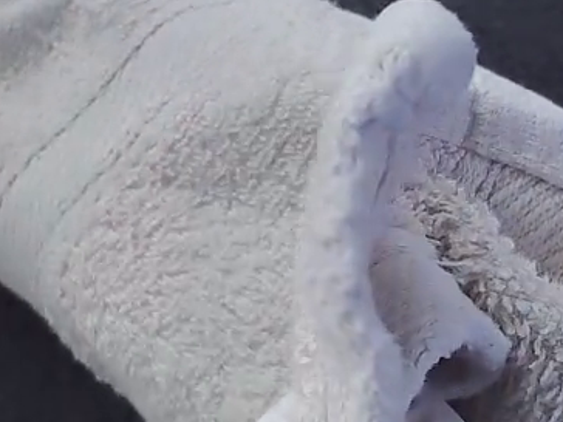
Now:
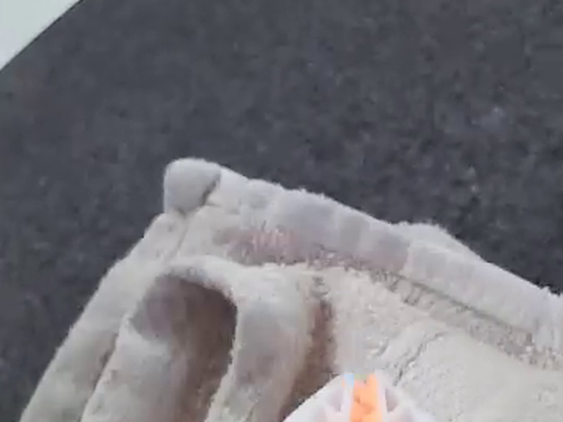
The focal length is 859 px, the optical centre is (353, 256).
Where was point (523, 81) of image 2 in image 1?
out of view
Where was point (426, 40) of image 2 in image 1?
out of view
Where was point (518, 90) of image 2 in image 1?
out of view
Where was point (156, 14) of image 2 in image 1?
out of view
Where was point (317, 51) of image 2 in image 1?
out of view
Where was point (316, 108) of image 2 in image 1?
out of view
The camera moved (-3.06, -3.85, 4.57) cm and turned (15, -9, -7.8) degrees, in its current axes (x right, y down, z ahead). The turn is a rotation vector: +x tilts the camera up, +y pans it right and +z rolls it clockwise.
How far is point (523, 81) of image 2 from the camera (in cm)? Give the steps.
In image 1: out of view, so can't triangulate
Depth by eye ~ 24.1 cm
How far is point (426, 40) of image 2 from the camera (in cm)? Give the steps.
In image 1: out of view, so can't triangulate
Depth by eye ~ 26.9 cm
